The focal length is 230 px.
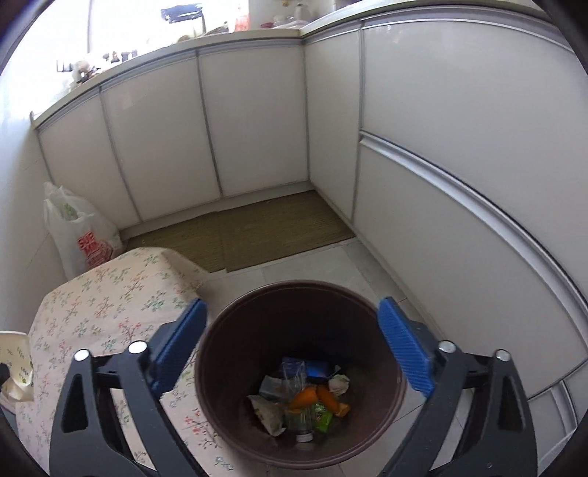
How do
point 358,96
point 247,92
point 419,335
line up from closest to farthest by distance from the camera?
point 419,335
point 358,96
point 247,92

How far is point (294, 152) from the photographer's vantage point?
0.931 metres

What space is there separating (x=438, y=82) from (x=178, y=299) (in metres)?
0.602

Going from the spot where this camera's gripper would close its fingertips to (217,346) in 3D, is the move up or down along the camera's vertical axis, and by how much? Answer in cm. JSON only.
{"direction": "down", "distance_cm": 11.0}

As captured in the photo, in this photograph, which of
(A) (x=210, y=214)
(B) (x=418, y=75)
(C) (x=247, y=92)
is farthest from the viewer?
(A) (x=210, y=214)

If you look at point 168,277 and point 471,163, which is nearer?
point 471,163

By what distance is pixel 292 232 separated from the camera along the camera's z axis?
880 millimetres

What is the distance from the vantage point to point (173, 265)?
50.1 centimetres

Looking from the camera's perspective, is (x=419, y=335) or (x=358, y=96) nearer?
(x=419, y=335)

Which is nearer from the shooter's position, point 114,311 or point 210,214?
point 114,311

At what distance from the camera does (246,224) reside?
0.937 metres

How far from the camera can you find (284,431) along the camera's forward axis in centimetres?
32.9

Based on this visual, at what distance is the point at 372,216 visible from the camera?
0.621 metres

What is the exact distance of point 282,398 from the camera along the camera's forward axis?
1.261 ft

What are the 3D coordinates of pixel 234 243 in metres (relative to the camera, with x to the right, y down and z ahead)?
(-0.228, 0.014, 0.849)

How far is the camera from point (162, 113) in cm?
63.7

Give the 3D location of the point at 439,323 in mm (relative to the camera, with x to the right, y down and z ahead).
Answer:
(339, 197, 425)

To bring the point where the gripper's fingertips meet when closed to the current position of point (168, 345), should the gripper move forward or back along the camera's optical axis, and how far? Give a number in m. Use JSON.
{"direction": "back", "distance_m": 0.059}

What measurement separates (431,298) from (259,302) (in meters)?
0.394

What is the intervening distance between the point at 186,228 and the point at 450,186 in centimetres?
97.8

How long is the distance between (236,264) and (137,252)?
1.182 ft

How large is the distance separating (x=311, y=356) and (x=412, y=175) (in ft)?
1.467

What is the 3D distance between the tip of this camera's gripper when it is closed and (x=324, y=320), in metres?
0.250

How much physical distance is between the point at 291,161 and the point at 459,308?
847 mm

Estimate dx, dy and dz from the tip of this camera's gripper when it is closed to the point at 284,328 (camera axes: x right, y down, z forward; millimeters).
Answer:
(-17, 118, 245)

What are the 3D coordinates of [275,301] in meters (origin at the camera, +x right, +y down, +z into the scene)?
(-0.029, 0.092, 0.330)

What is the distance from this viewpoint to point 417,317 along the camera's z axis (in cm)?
55.2
